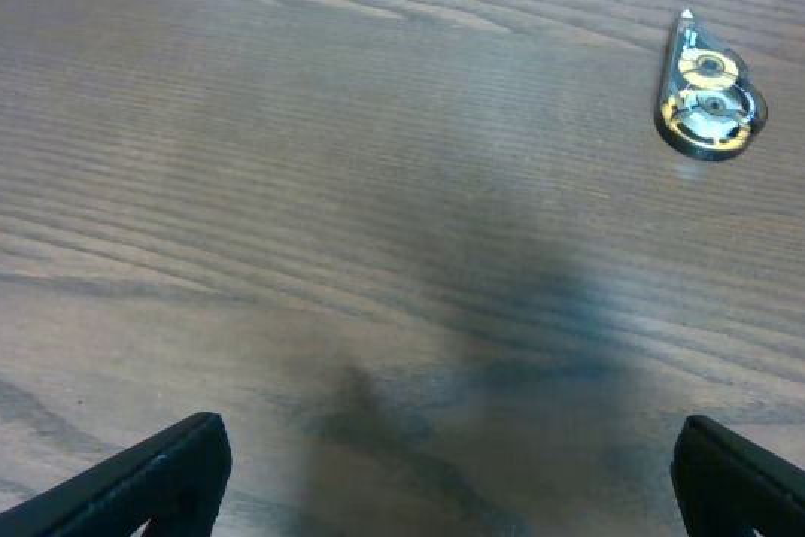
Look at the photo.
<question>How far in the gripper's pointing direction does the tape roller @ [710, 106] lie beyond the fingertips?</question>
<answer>around 6.5 inches</answer>
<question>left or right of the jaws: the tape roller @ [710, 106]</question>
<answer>right</answer>
